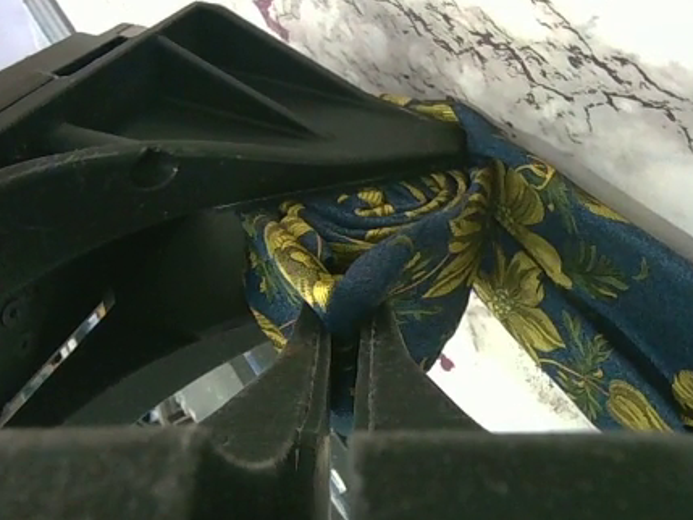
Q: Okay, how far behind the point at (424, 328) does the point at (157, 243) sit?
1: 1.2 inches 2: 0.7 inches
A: 1: 1.2 inches
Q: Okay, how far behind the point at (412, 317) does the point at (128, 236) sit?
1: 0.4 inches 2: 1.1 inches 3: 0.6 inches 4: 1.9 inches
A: 2: 1.1 inches
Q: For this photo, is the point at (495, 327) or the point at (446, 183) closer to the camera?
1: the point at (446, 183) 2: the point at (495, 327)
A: 1: the point at (446, 183)
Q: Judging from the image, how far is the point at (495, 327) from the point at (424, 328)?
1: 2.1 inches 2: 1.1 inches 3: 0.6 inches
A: 1: 2.1 inches
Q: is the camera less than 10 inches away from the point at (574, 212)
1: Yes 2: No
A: 1: Yes
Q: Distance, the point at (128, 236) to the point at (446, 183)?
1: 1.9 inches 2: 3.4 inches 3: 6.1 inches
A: 2: 3.4 inches
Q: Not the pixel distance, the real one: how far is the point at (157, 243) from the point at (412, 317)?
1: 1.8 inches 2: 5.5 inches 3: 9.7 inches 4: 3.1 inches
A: 4: 3.1 inches
